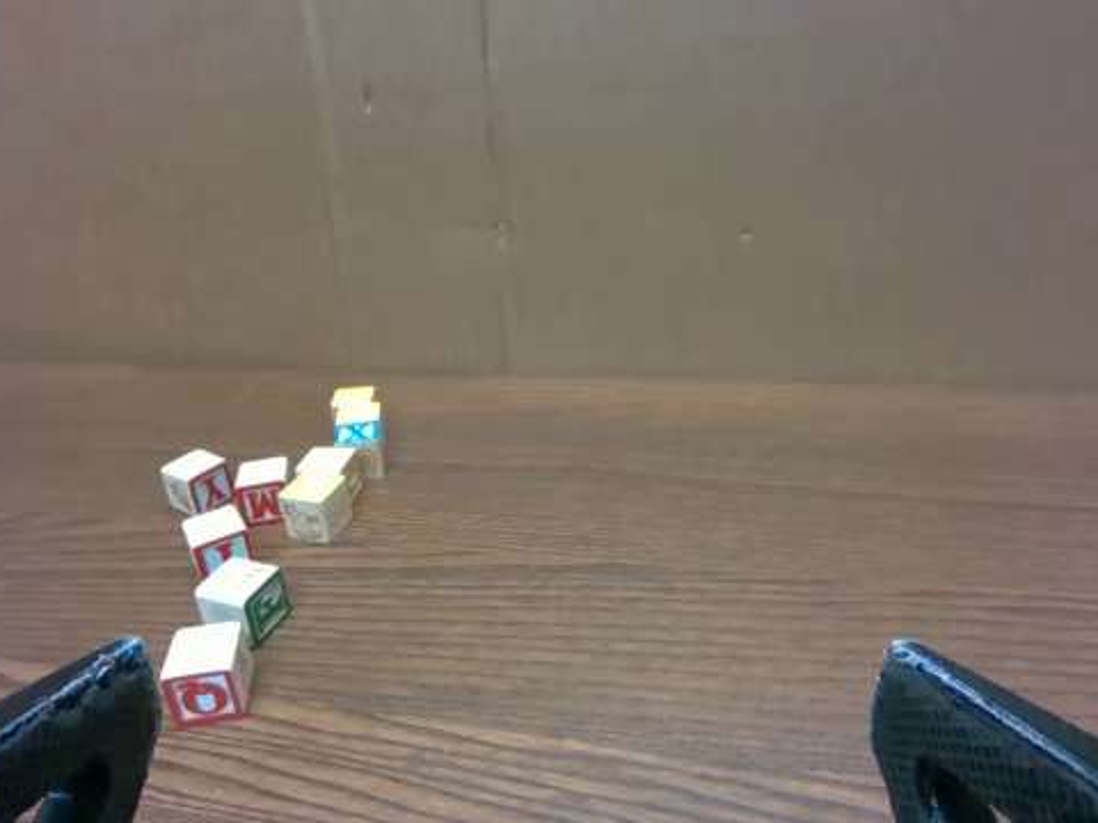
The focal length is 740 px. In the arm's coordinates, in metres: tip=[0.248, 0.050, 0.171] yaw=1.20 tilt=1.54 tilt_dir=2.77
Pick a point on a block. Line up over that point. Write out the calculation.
Block: pixel (209, 659)
Where the gripper would land: below the image
Offset right in the image ≈ -0.141 m
Offset up in the image ≈ 0.165 m
Image right, in the arm's axes = (cos(yaw), sin(yaw)) = (cos(1.20), sin(1.20)) = (0.362, 0.932)
Image up, in the arm's axes = (-sin(yaw), cos(yaw)) = (-0.932, 0.362)
Move = offset right × image right + offset up × image up = -0.141 × (0.362, 0.932) + 0.165 × (-0.932, 0.362) = (-0.205, -0.072) m
Target = tip + move = (0.248, 0.050) + (-0.205, -0.072) = (0.043, -0.022) m
Length of the move = √((-0.205)² + (-0.072)²) = 0.217 m
Lined up before moving (within 0.02 m)? 0.217 ≥ 0.02, so no
